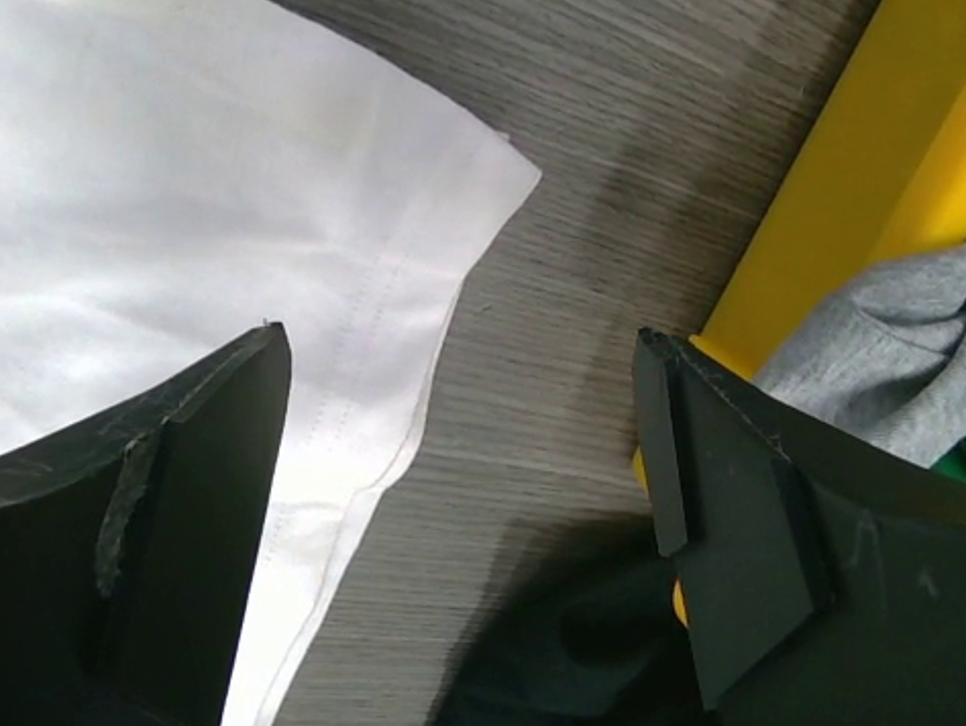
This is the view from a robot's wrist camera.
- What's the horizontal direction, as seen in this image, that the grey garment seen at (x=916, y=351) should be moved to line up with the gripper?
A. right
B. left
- B
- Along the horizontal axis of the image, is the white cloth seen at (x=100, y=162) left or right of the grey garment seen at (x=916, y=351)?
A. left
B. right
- A
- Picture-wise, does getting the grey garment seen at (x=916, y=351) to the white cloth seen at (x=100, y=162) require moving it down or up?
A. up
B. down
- A
